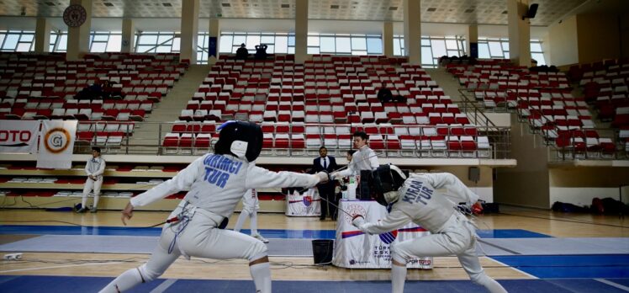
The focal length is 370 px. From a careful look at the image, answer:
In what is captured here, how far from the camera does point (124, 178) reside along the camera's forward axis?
37.9 feet

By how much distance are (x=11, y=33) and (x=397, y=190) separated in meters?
34.6

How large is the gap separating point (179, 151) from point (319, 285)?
826 cm

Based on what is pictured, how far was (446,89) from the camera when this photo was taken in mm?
17406

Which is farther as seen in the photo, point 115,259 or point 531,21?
point 531,21

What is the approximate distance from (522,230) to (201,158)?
7.31m

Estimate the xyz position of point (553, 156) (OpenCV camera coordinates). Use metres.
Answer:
(7.65, 0.31, 11.86)

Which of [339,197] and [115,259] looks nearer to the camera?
[115,259]

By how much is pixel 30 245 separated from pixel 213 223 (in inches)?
187

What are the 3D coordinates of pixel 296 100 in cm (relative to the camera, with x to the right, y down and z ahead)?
(-70, -178, 1436)

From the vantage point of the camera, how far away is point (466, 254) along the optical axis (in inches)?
115

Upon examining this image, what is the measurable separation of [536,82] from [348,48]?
13812mm

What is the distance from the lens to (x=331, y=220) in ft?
31.0

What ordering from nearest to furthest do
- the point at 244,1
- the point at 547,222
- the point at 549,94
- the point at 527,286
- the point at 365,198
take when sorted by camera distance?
the point at 527,286 → the point at 365,198 → the point at 547,222 → the point at 549,94 → the point at 244,1

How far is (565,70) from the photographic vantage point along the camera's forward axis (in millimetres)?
20453

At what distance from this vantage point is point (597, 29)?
833 inches

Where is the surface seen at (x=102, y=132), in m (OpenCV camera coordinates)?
(-6.49, -0.42, 11.32)

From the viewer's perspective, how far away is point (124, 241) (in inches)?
236

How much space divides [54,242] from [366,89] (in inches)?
475

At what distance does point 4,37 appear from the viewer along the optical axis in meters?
27.3

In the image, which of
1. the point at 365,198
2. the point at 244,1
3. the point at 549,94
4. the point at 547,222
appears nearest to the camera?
the point at 365,198

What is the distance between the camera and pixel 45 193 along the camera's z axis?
11.0 metres

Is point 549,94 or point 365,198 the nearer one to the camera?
point 365,198
